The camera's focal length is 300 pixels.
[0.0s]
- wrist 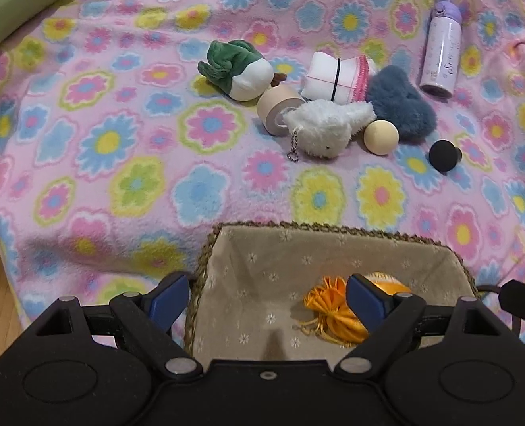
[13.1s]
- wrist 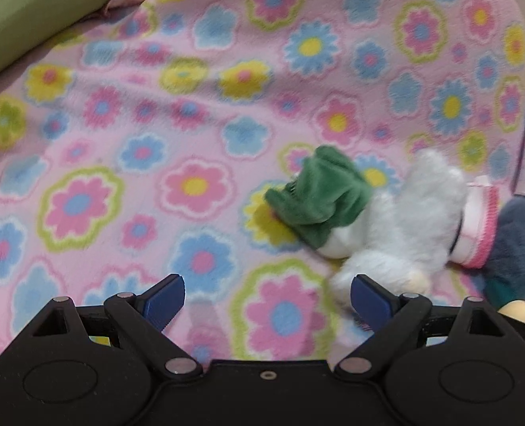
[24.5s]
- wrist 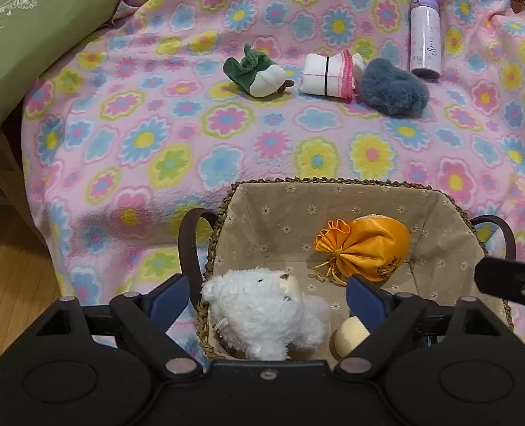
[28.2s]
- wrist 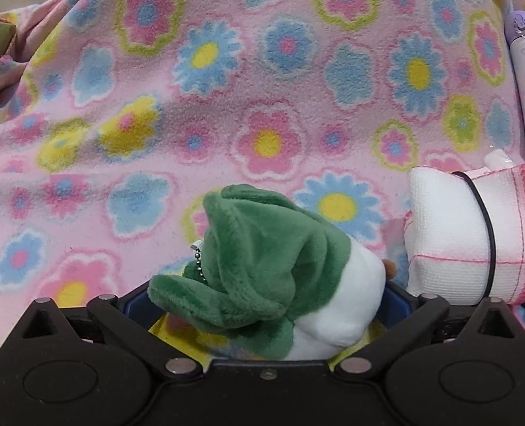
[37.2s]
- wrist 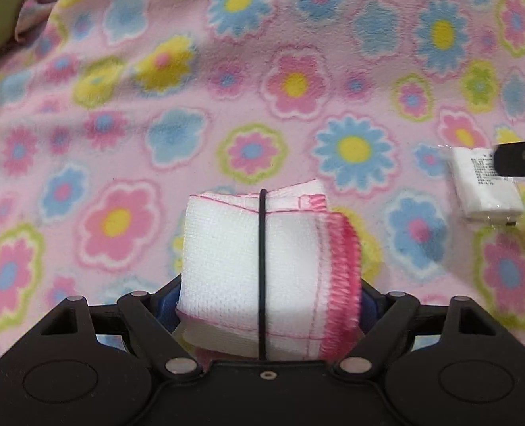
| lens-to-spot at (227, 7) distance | 0.211 m |
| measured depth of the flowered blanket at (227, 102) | 0.236 m |
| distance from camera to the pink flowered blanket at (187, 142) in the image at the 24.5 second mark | 0.328 m |
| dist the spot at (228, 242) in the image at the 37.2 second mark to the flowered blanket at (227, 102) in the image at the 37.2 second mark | 0.161 m |
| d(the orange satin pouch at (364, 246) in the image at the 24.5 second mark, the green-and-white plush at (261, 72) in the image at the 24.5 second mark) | 0.262 m |
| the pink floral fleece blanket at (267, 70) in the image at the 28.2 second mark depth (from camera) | 0.221 m |
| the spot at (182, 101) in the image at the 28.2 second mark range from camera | 0.218 m |
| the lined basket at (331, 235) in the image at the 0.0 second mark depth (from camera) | 0.236 m |
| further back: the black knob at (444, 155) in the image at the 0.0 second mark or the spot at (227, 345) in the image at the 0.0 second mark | the black knob at (444, 155) in the image at the 0.0 second mark |
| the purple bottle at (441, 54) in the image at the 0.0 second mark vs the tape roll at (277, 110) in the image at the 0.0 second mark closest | the tape roll |
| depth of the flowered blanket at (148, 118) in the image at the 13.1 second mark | 0.264 m |
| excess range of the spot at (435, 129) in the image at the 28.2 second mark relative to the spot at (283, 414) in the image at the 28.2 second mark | 0.188 m |
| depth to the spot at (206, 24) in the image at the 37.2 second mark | 0.216 m |
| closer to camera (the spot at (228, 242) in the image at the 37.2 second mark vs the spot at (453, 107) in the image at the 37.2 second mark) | the spot at (228, 242) in the image at the 37.2 second mark |
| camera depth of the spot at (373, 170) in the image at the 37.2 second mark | 0.202 m |
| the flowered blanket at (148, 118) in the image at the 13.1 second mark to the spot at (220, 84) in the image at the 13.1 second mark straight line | 0.086 m |
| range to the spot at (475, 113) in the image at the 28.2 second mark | 0.227 m |
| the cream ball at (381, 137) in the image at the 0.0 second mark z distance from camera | 0.283 m |
